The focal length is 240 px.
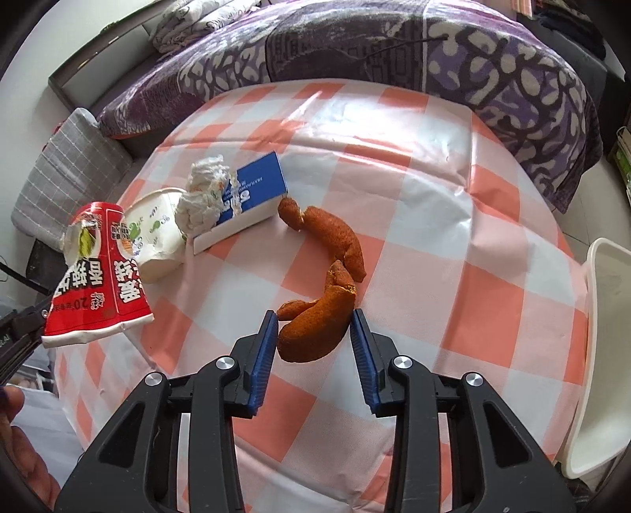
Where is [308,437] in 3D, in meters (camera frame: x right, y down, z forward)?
(-0.004, 0.112, 0.122)

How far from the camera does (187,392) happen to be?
67mm

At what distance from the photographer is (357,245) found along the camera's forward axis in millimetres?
149

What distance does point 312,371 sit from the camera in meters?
0.141

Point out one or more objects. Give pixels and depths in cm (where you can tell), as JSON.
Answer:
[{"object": "blue-and-white box", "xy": [247, 199], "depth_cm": 18.5}, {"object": "bag", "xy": [98, 272]}, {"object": "crumpled tissue", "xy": [203, 193], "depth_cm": 16.4}, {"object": "paper cup", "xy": [156, 236], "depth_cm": 18.3}]

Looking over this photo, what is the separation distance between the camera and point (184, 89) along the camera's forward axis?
427 millimetres

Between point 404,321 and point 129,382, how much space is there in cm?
25.8

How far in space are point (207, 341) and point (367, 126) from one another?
23.9 centimetres

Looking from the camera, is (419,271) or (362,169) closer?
(419,271)

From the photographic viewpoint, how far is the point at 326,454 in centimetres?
11.4

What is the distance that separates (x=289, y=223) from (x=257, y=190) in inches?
1.56

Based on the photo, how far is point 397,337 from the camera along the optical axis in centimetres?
13.6

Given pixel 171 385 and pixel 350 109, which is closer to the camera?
pixel 171 385

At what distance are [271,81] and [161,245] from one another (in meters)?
0.355

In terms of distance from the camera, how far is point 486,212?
0.154m

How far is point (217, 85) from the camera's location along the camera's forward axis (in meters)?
0.393

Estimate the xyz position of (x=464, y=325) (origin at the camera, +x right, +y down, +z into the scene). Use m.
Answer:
(0.092, 0.042, 0.126)

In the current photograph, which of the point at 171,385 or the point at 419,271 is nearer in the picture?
the point at 171,385
